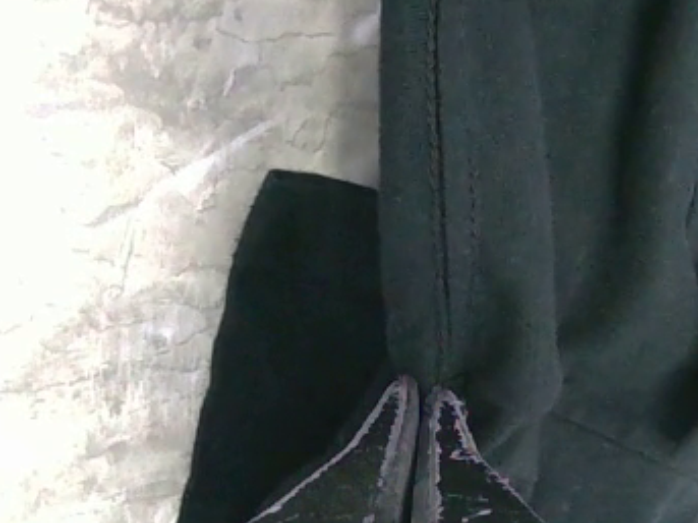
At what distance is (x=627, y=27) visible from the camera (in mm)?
165

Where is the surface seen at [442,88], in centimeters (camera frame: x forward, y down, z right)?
(14.6, -3.1, 1.7)

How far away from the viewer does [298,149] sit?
0.16 m

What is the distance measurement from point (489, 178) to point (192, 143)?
0.06m

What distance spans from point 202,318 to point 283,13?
6.0 centimetres

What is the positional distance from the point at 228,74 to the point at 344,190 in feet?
0.10

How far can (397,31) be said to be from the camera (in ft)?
0.48

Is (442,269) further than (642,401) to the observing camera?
No

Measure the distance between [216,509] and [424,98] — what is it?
9.5 cm

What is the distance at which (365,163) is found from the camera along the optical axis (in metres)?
0.16

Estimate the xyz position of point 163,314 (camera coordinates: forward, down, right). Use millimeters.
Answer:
(160, 10, -35)

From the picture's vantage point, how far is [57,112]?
14.5 cm

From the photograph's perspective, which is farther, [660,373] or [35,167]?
[660,373]

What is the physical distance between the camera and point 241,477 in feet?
0.55

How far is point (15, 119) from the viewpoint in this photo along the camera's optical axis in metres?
0.14

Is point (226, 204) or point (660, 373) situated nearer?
point (226, 204)

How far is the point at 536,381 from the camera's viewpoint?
159 millimetres

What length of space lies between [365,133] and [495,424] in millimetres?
65

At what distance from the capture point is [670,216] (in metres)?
0.17

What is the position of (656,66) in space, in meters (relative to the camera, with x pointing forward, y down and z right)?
(0.164, -0.041, 0.065)

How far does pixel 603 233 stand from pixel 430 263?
0.161ft
